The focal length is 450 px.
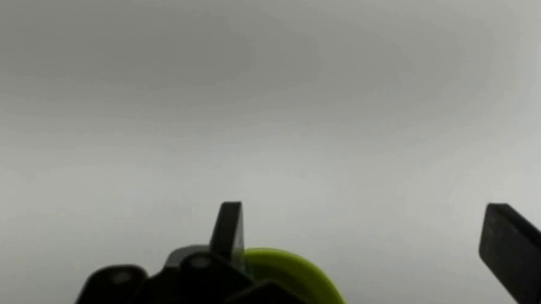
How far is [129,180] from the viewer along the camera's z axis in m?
0.289

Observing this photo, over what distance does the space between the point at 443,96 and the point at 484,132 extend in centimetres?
4.3

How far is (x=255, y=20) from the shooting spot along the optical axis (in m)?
0.346

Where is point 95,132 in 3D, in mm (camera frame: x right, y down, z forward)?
(-113, -13, 294)

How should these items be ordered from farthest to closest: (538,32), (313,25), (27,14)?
(538,32), (313,25), (27,14)

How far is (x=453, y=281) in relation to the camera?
31.0cm

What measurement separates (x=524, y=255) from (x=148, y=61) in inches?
10.38

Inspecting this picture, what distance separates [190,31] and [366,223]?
18.8 cm

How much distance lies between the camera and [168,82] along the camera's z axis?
315 millimetres

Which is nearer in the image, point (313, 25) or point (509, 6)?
point (313, 25)

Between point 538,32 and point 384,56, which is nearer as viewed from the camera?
point 384,56

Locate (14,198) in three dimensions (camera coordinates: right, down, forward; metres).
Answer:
(-0.154, 0.028, 0.272)

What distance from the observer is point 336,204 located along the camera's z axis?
311 millimetres

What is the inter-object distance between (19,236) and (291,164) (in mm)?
175

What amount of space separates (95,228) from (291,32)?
0.201m

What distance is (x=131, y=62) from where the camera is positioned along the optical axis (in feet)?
1.032

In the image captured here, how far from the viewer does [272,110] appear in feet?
1.066

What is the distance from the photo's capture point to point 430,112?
0.352m

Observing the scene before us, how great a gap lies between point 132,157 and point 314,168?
0.124 metres

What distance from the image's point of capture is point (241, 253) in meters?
0.145

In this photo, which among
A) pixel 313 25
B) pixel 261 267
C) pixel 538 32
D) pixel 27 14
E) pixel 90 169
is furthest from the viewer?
pixel 538 32

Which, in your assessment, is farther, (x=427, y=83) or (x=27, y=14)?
(x=427, y=83)

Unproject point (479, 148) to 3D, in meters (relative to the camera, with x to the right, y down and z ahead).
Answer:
(0.166, -0.003, 0.351)
